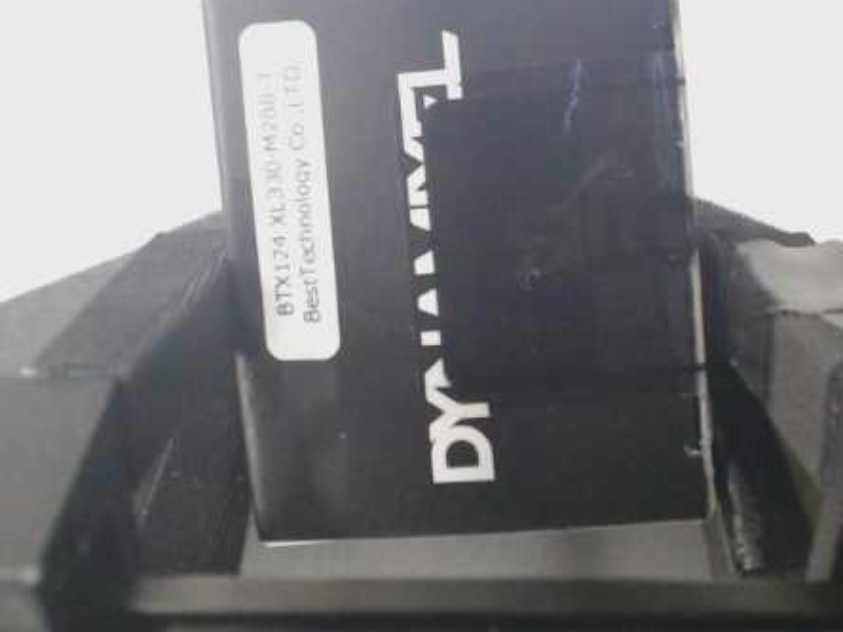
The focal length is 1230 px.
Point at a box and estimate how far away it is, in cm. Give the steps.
Position in the image: (452, 152)
Edges: (234, 275), (692, 234)
Span in pixels = sqrt((692 - 234)^2 + (275 - 234)^2) = 460 px
Actual span: about 4.7 cm
Depth = focal length * actual span / span in pixels = 1230 * 4.7 / 460 = 12.6 cm
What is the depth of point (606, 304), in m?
0.12
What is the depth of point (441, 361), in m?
0.13
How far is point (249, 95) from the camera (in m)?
0.13
